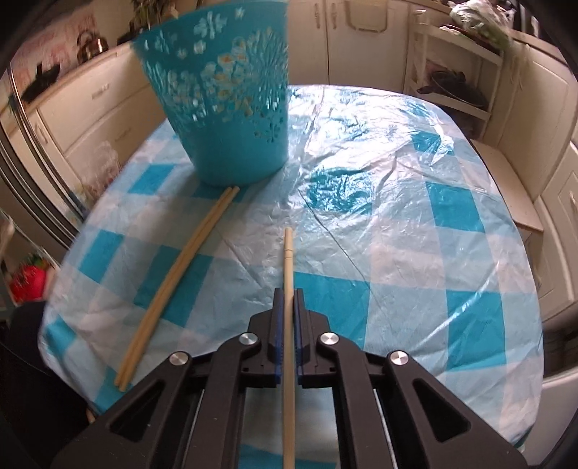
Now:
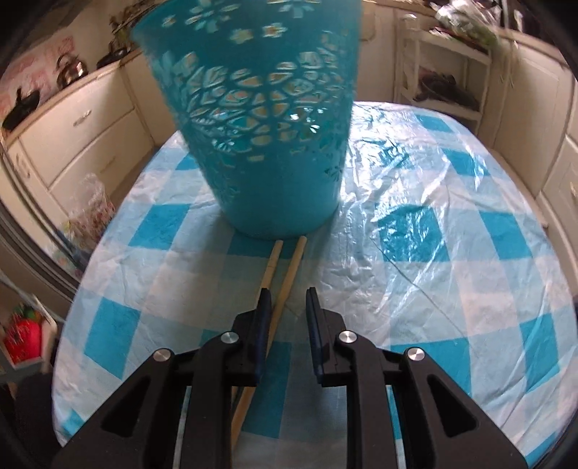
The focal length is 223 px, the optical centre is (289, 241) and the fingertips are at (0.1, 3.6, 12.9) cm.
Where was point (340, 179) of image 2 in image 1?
[282, 144]
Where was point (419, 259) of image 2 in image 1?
[338, 209]
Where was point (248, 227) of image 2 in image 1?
[208, 178]
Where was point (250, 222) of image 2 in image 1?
[208, 175]
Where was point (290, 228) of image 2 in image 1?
[235, 179]
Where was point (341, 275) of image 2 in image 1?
[264, 214]
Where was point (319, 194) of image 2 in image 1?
[257, 154]
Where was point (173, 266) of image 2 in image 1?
[153, 206]
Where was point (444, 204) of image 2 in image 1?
[385, 171]
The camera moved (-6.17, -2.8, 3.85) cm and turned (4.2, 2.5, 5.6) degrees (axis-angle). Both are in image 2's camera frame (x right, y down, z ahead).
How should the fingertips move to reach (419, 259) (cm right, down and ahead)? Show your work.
Match in image 1: (338, 209)
Lens distortion: too large to triangulate
Depth by eye ≈ 13.6 cm
Right of the camera ≈ 9.1 cm
Down from the camera ≈ 1.2 cm
From the fingertips = (right, down, depth) - fingertips = (9.1, 1.2, 13.6) - (0.1, 3.6, 12.9) = (9.0, -2.4, 0.7) cm
Between the fingers? no
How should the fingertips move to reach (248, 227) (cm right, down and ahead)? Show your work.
Match in image 1: (208, 178)
Lens distortion: too large to triangulate
Depth by eye ≈ 15.5 cm
Right of the camera = (x - centre x) * depth / focal length = (248 - 289) * 15.5 / 223 = -2.8 cm
Down from the camera = (y - centre y) * depth / focal length = (227 - 241) * 15.5 / 223 = -1.0 cm
From the fingertips = (right, down, depth) - fingertips = (-2.8, -1.0, 15.5) - (0.1, 3.6, 12.9) = (-2.9, -4.6, 2.6) cm
Between the fingers? no
